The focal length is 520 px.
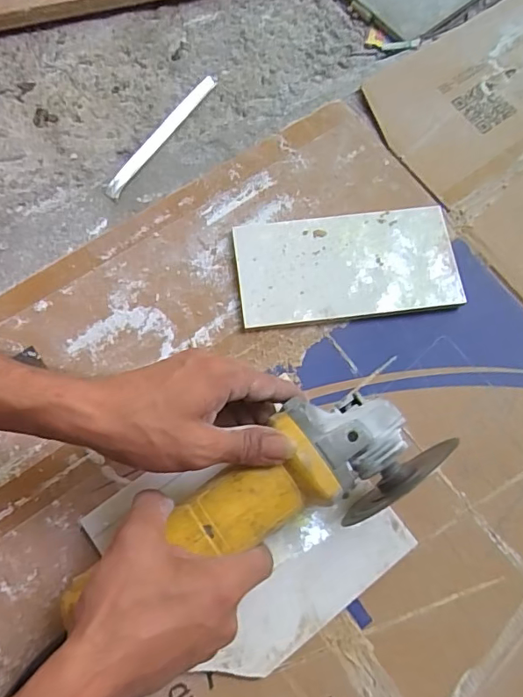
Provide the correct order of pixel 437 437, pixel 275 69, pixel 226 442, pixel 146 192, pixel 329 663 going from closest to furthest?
1. pixel 226 442
2. pixel 329 663
3. pixel 437 437
4. pixel 146 192
5. pixel 275 69

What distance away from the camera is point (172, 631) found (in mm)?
287

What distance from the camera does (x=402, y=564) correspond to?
0.406 metres

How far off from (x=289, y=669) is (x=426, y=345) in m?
0.283

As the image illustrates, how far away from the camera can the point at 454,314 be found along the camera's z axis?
47.2 centimetres

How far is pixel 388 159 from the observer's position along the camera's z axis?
1.699 feet

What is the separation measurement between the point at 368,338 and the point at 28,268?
0.322m

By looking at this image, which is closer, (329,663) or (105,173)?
(329,663)

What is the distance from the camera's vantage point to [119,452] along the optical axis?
30.7 cm

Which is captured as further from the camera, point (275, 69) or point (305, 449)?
point (275, 69)

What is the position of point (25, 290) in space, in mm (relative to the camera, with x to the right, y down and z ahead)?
(-210, -52, 460)

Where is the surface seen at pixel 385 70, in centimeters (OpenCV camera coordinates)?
(13.3, -29.7, 55.3)

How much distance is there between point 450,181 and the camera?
512mm

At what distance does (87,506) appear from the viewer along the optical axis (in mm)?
408

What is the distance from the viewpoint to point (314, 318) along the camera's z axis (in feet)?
1.498

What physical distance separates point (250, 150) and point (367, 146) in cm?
11.9

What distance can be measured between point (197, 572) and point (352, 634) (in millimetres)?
160

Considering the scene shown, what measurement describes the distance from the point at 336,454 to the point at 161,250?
0.256 metres

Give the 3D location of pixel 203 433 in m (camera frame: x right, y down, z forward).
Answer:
(-0.036, 0.052, 0.316)

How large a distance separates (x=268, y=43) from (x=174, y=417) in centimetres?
47.5

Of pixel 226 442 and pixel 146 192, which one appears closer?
pixel 226 442

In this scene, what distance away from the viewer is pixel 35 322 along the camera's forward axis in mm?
454

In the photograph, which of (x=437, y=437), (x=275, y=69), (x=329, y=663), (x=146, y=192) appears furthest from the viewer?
(x=275, y=69)
